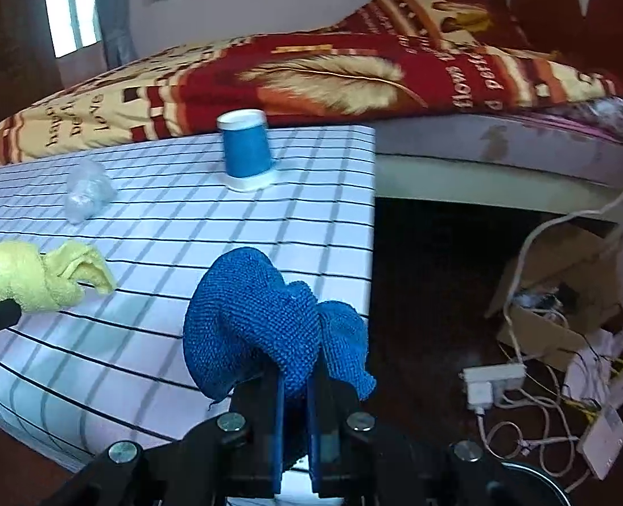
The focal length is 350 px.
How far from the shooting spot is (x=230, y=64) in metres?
0.657

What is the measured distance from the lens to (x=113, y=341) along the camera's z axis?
0.237 meters

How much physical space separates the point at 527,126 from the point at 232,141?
0.552 m

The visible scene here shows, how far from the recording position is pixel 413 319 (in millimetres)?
799

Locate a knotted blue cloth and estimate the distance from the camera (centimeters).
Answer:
(252, 315), 10.7 centimeters

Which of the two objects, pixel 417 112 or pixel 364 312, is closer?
pixel 364 312

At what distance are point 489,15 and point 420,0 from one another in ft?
0.969

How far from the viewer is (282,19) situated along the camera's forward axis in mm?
1711

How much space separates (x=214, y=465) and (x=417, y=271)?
0.924 metres

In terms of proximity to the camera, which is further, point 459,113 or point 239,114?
point 459,113

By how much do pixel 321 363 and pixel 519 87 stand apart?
67.1cm

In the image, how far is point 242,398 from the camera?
8.6 cm

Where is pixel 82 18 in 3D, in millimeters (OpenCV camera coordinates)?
(-2111, -2258, 2207)

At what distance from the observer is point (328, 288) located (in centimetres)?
27.0

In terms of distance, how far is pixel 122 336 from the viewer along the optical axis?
241mm

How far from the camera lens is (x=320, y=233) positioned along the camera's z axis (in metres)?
0.330

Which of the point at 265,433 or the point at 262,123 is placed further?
the point at 262,123

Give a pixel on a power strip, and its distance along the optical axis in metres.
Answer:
(494,377), 0.594 metres

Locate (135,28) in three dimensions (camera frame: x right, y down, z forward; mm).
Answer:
(-1137, -1506, 1750)
